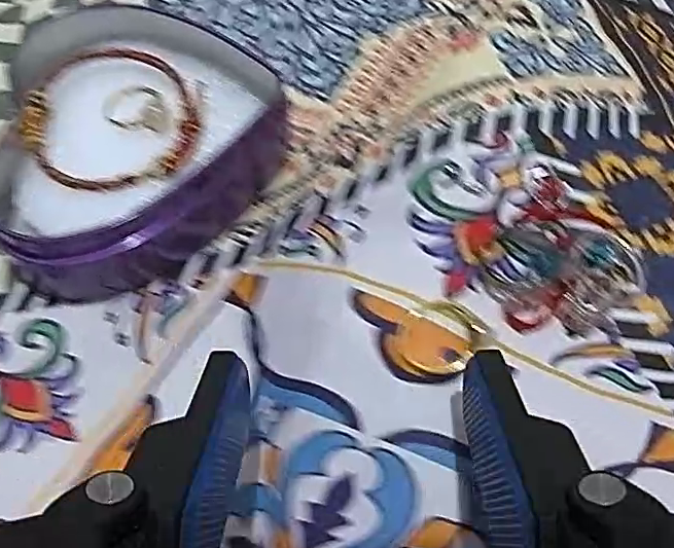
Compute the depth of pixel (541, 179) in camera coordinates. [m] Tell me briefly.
0.171 meters.
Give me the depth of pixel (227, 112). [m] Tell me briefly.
0.194 meters or so.
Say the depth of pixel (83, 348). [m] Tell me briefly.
Estimated at 0.175 meters.
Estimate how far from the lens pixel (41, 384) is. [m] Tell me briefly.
Roughly 0.166 meters from the viewpoint.
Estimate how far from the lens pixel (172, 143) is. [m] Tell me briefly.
Pixel (172, 143) sits about 0.188 meters away.
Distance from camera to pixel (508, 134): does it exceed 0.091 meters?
yep
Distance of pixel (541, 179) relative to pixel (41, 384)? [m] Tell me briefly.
About 0.154 meters, straight-line.
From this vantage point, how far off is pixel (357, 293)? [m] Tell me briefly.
About 0.155 meters.
